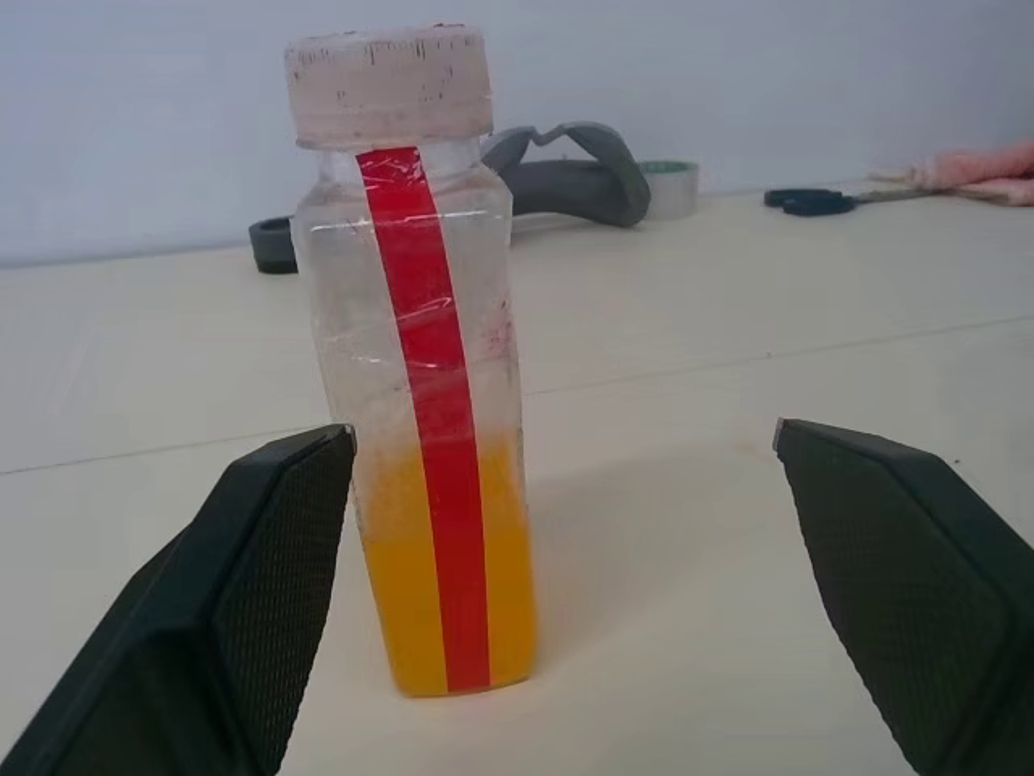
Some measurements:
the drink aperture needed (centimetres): 4.0
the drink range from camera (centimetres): 14.6
